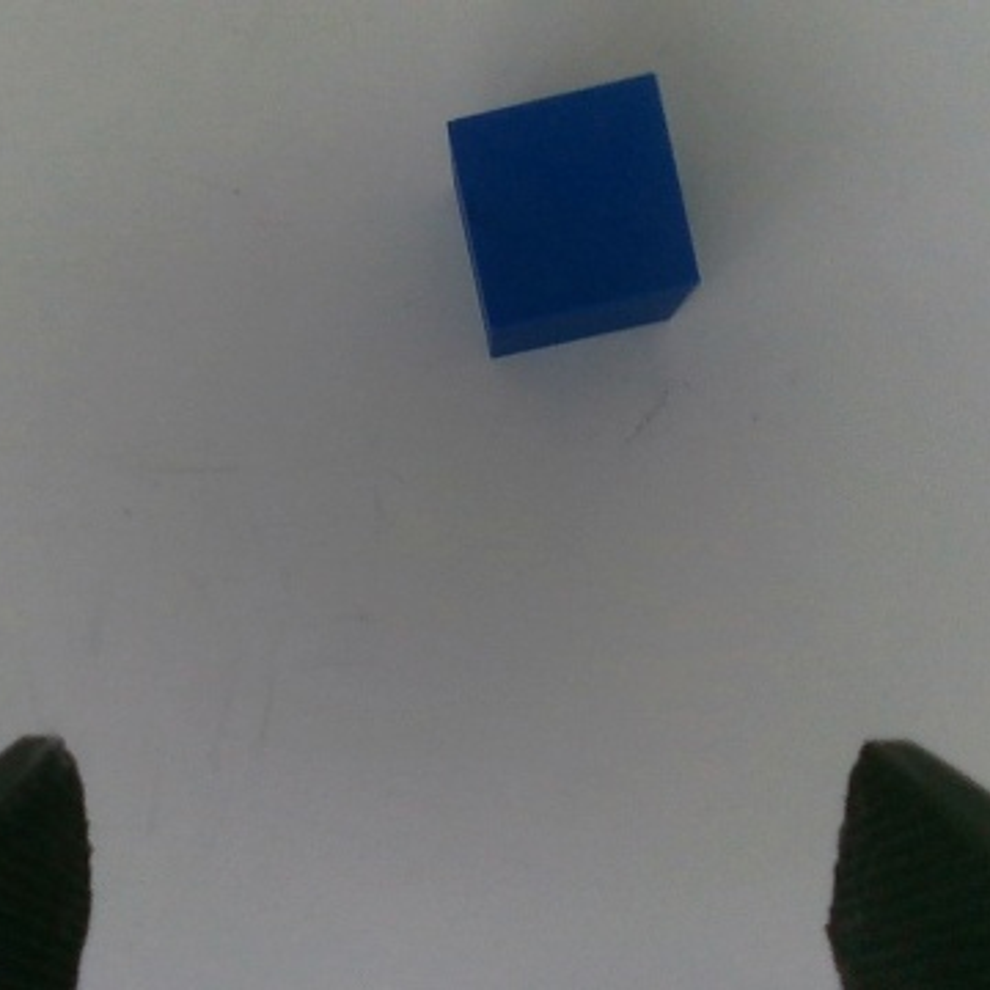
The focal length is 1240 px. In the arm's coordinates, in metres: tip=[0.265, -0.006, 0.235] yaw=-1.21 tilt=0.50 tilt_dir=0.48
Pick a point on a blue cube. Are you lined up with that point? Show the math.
Blue cube: pixel (570, 196)
Where the gripper would land: (470, 736)
Gap right in the image: about 0.024 m
Gap up in the image: about 0.124 m
Image right, in the arm's axes = (cos(yaw), sin(yaw)) = (cos(-1.21), sin(-1.21)) = (0.353, -0.936)
Image up, in the arm's axes = (-sin(yaw), cos(yaw)) = (0.936, 0.353)
Move = gap right * image right + gap up * image up = 0.024 * (0.353, -0.936) + 0.124 * (0.936, 0.353) = (0.125, 0.021) m
New position = tip + move = (0.265, -0.006) + (0.125, 0.021) = (0.390, 0.015) m
Distance to move = sqrt(0.125^2 + 0.021^2) = 0.127 m
Lined up (within 0.02 m)? 0.127 >= 0.02, so no
